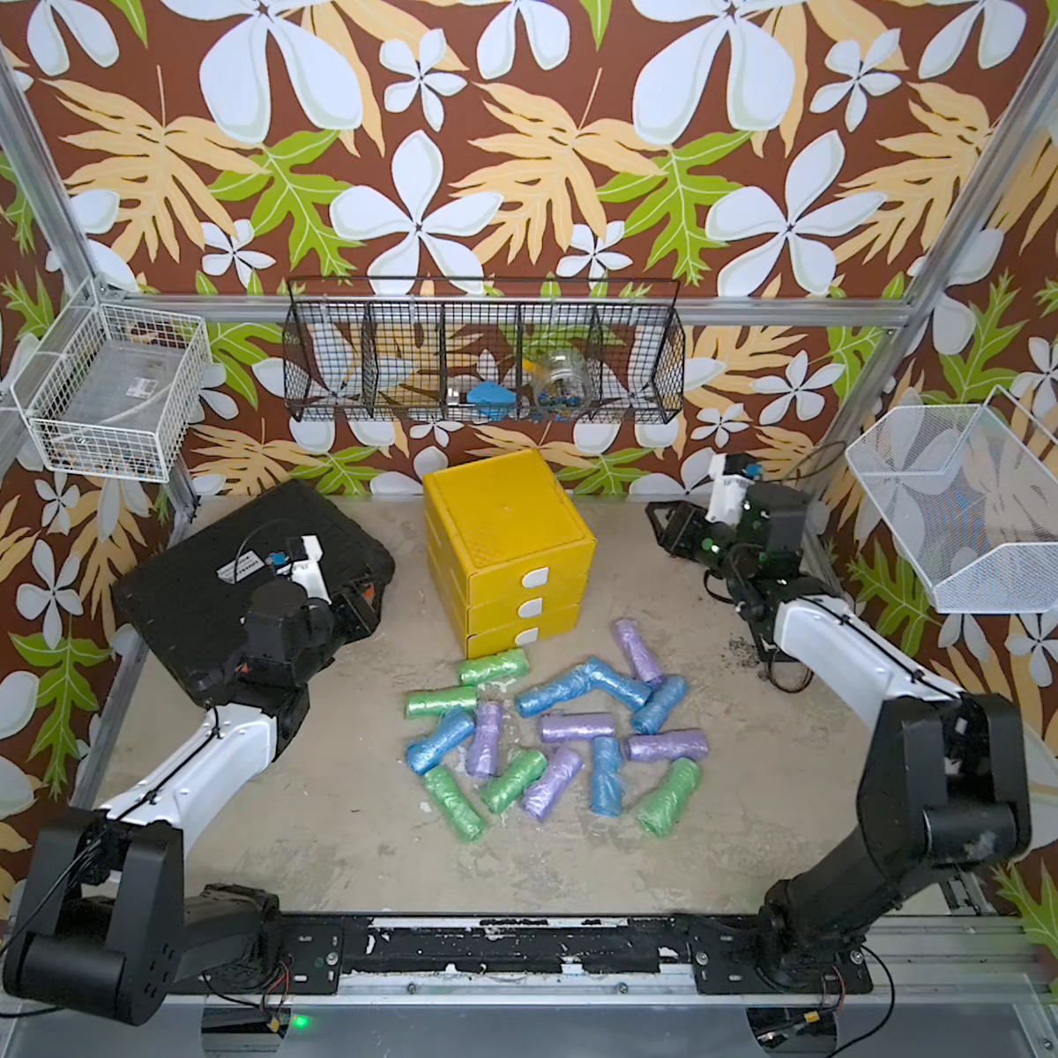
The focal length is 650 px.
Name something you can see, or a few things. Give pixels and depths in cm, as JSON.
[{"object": "blue object in basket", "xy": [492, 399], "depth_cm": 96.2}, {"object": "clear jar in basket", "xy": [562, 384], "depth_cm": 99.6}, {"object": "white mesh basket", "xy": [994, 515], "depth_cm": 81.8}, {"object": "black wire basket", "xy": [406, 351], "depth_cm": 99.4}, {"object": "white wire basket", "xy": [115, 390], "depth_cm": 87.4}, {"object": "aluminium frame post", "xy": [1012, 151], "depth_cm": 78.1}]
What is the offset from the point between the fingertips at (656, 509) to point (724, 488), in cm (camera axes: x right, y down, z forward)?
5.8, -1.9, -9.1
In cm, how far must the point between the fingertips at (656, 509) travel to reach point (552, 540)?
15.8
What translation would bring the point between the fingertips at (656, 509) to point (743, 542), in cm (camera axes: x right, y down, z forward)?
4.7, 5.3, -17.4
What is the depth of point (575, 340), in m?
0.977
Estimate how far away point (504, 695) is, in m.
0.975
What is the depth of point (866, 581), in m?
1.099
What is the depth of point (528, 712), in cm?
94.0
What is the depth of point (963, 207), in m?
0.845
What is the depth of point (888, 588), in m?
1.044
